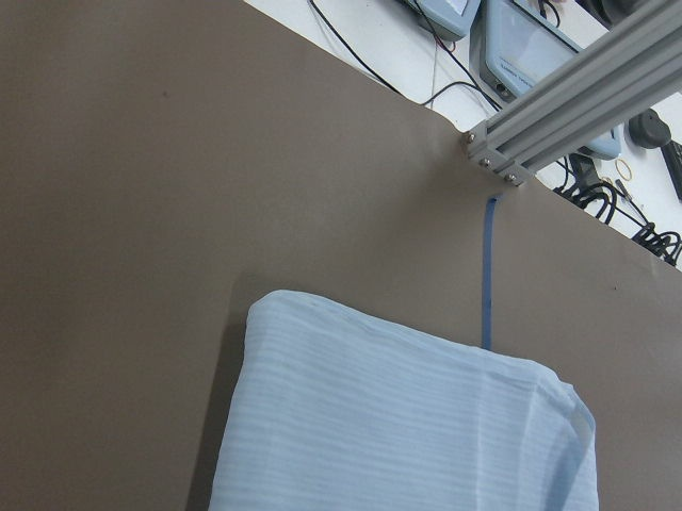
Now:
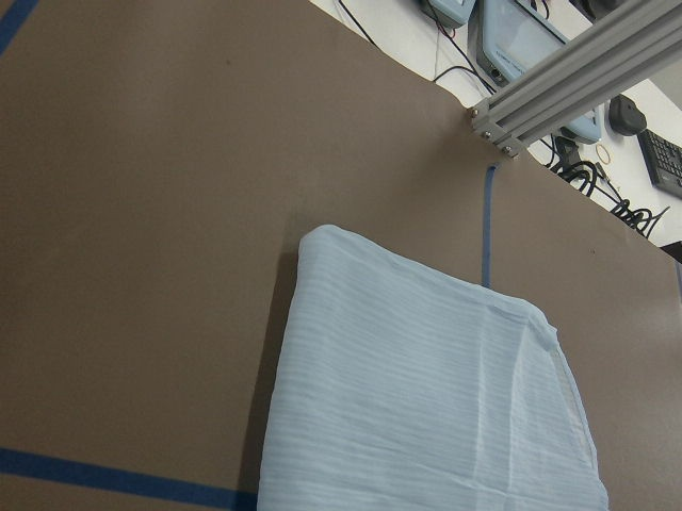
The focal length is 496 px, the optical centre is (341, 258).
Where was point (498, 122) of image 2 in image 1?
[498, 148]
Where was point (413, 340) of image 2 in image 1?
[394, 422]
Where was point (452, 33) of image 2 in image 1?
[451, 46]
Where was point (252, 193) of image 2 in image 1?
[187, 254]
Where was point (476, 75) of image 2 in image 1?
[479, 90]
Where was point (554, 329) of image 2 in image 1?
[570, 386]
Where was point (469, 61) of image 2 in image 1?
[471, 76]
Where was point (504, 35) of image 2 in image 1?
[510, 46]
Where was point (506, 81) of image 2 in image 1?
[513, 96]
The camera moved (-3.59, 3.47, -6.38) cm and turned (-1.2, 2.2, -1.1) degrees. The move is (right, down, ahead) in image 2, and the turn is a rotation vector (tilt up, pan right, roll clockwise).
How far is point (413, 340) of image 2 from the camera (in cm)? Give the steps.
In image 1: (394, 422)
Lens distortion: small
Without the rotation = (394, 422) rotated by (1.2, -2.2, 1.1) degrees = (371, 411)
Shift in y = 411 - 340 = 71 px
Pixels from centre = 411 - 258 = 153 px
Depth = (focal length · move down - pixels from centre · move ahead) / shift = (496 · 3.47 - 153 · (-6.38)) / 71 = (1721.12 - (-976.14)) / 71 = 2697.26 / 71 = 38.0 cm
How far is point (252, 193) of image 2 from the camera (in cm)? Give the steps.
In image 1: (187, 254)
Lens distortion: small
Without the rotation = (187, 254) rotated by (1.2, -2.2, 1.1) degrees = (166, 240)
Shift in x = 166 - 252 = -86 px
Pixels from centre = 166 - 341 = -175 px
Depth = (focal length · move right - pixels from centre · move ahead) / shift = (496 · (-3.59) - (-175) · (-6.38)) / (-86) = (-1780.64 - 1116.5) / (-86) = -2897.14 / (-86) = 33.7 cm
